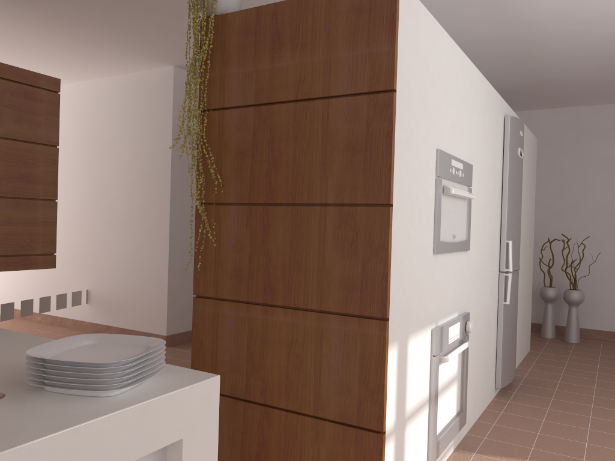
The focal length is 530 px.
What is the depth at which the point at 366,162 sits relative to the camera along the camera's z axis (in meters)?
1.90

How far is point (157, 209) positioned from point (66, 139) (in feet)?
4.87

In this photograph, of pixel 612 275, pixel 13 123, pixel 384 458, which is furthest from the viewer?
pixel 612 275

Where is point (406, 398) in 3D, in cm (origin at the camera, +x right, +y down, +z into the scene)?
(38, 65, 206)

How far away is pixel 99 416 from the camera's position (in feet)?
2.86

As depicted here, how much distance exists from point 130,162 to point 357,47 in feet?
11.7

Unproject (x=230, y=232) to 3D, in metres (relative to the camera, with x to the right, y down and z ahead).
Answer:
(-0.32, 0.01, 2.21)

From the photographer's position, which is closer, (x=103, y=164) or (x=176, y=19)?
(x=176, y=19)

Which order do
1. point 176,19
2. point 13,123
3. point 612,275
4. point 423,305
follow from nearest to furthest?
point 423,305 < point 13,123 < point 176,19 < point 612,275

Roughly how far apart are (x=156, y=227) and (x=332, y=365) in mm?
3238

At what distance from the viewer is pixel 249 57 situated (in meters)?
2.17

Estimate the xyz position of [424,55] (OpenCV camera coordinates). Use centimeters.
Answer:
(47, -70, 212)

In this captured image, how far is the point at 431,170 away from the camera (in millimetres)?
2244

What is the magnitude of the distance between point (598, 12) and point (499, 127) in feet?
2.94

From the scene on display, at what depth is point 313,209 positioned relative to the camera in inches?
79.2

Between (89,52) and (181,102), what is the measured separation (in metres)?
0.84

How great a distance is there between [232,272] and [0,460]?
4.88 ft

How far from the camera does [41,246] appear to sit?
3288 mm

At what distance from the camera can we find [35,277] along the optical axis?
5.72 meters

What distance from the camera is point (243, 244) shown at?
2.18 metres

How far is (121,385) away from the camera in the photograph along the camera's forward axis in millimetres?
988

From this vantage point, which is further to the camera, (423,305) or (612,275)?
(612,275)
